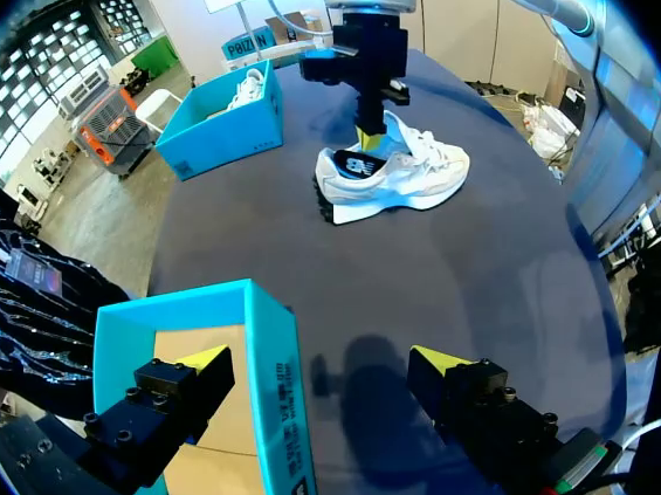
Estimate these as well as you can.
Measured from the camera, the shoe at [400, 174] is 13.7 inches away.
The photo places the spot at [279, 118] at a depth of 22.3 inches.
The camera is separated from the spot at [274, 233] by 17.0 inches.
